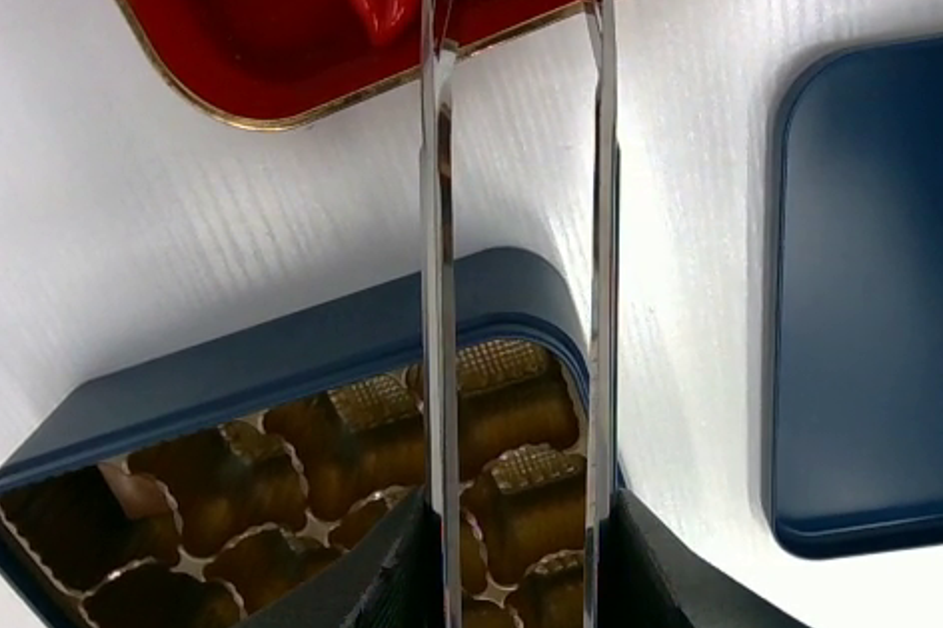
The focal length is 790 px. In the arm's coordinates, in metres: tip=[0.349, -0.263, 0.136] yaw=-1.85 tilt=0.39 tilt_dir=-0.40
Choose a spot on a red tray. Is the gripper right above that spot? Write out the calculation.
Red tray: at (266, 51)
Where the gripper would land: (504, 293)
Gap right in the picture ≈ -0.064 m
Gap up in the picture ≈ 0.072 m
Picture right, in the arm's axes = (cos(yaw), sin(yaw)) = (cos(-1.85), sin(-1.85)) = (-0.276, -0.961)
Picture up, in the arm's axes = (-sin(yaw), cos(yaw)) = (0.961, -0.276)
Move = gap right × picture right + gap up × picture up = -0.064 × (-0.276, -0.961) + 0.072 × (0.961, -0.276) = (0.087, 0.042) m
Goal = tip + move = (0.349, -0.263) + (0.087, 0.042) = (0.436, -0.221) m
Distance to move = √(0.087² + 0.042²) = 0.097 m
Lined up (within 0.02 m)? 0.097 ≥ 0.02, so no
